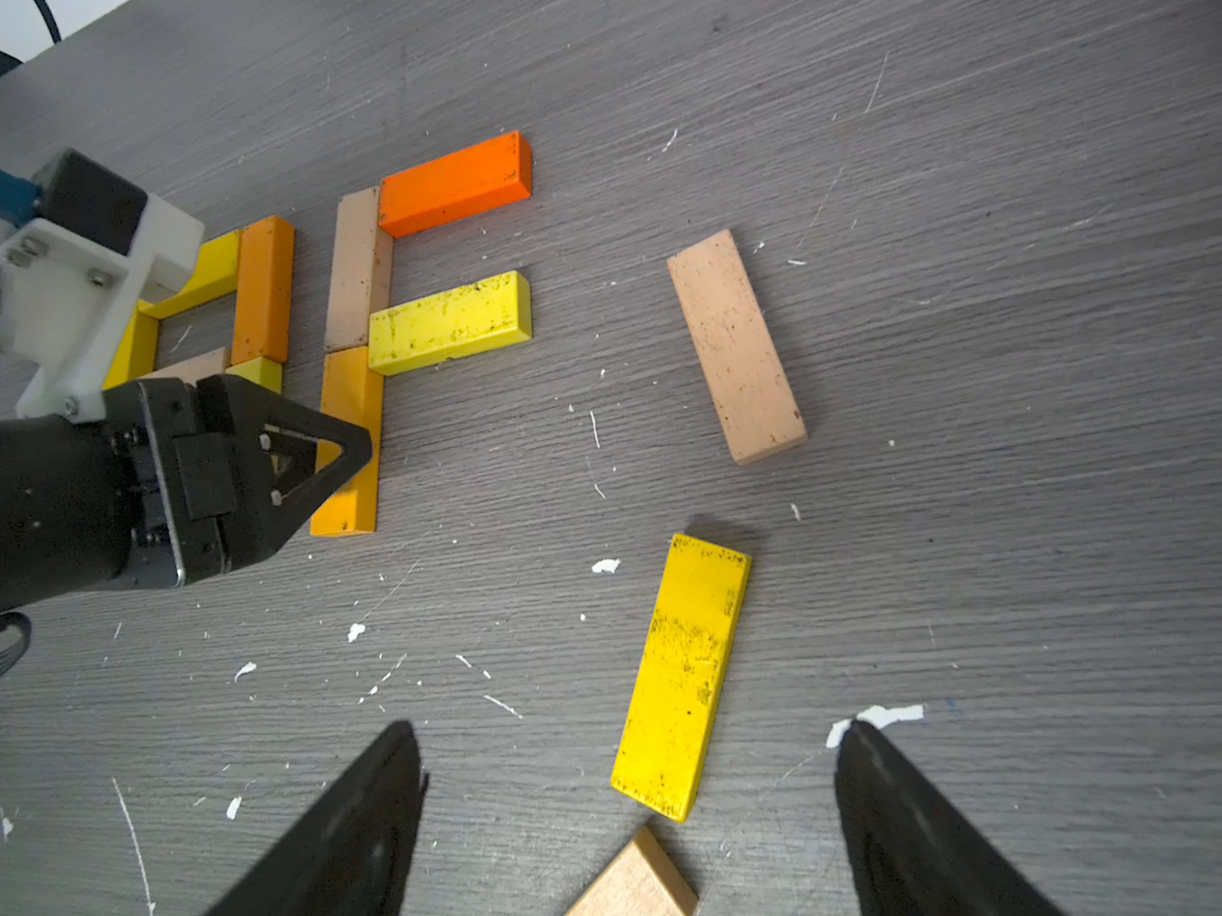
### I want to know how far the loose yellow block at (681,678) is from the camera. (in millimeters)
206 mm

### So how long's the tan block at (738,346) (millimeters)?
90 mm

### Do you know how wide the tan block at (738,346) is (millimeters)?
29 mm

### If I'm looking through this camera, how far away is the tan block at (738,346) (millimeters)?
224 mm

